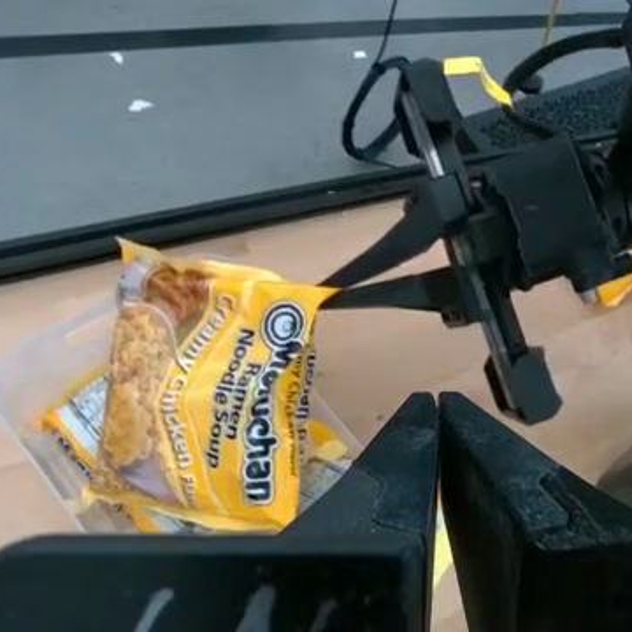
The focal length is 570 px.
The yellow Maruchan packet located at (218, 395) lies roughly 19.1 cm from the fingertips.
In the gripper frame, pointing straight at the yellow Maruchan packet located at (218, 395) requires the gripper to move down.
